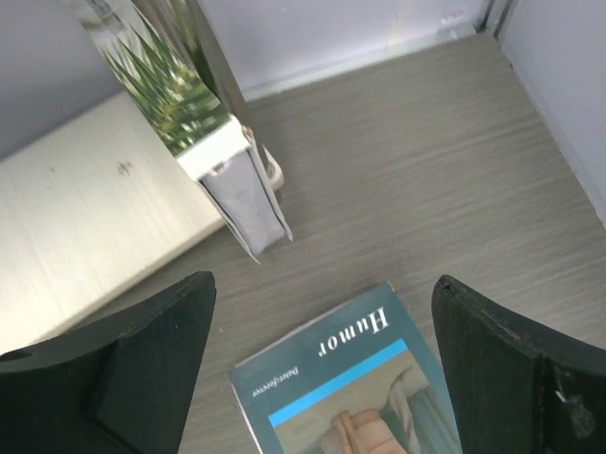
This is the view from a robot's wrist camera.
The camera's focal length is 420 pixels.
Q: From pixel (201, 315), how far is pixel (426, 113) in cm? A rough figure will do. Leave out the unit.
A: 44
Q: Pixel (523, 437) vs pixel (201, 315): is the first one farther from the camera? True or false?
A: false
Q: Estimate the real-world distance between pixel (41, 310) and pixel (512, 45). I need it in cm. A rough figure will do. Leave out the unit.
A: 61
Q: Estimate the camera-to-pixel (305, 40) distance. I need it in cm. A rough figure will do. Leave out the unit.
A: 51
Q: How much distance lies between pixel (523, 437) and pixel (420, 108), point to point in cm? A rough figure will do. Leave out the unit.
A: 47
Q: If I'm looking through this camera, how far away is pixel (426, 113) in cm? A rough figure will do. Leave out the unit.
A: 50
